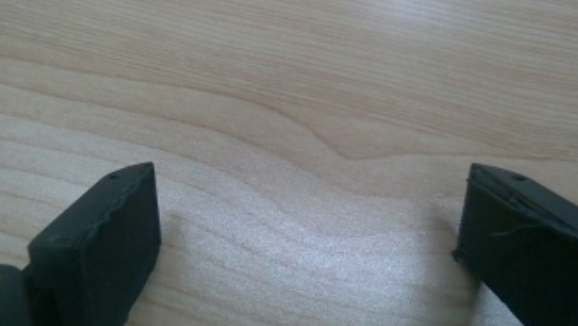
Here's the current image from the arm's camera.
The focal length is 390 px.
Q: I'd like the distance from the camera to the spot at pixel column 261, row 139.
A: 11.8 cm
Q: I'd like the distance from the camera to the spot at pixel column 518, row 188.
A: 7.6 cm
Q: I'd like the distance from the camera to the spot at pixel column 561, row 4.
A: 15.1 cm
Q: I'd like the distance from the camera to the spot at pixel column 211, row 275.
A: 9.8 cm
